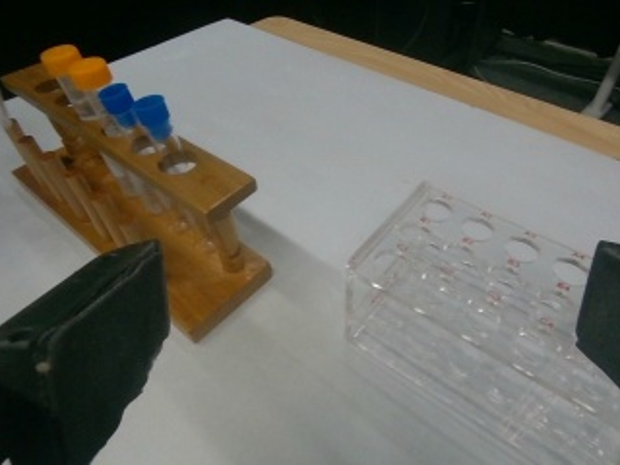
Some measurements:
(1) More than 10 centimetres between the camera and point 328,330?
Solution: Yes
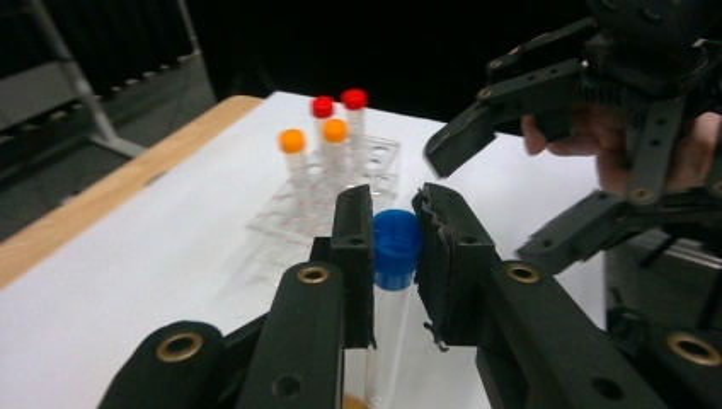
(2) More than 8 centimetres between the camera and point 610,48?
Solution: Yes
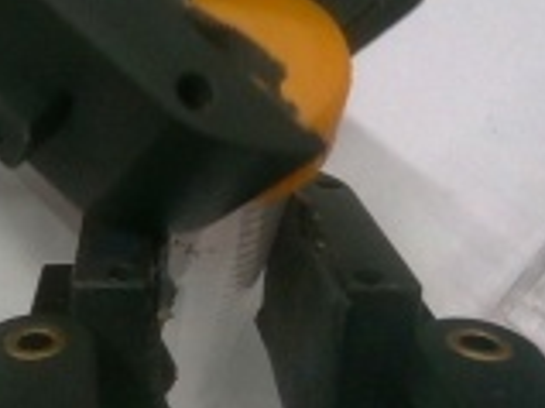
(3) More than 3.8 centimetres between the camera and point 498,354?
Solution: Yes
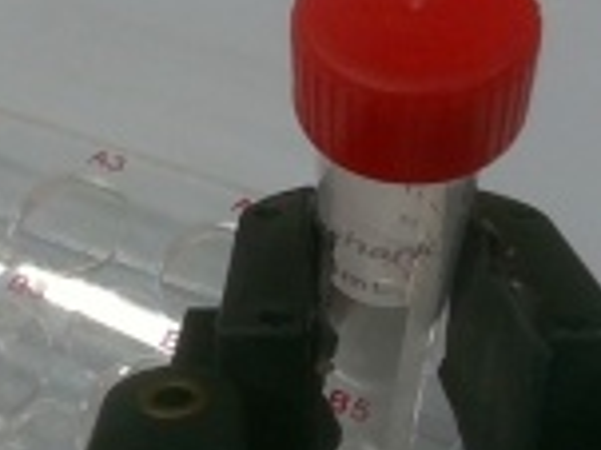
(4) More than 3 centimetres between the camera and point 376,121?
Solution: Yes
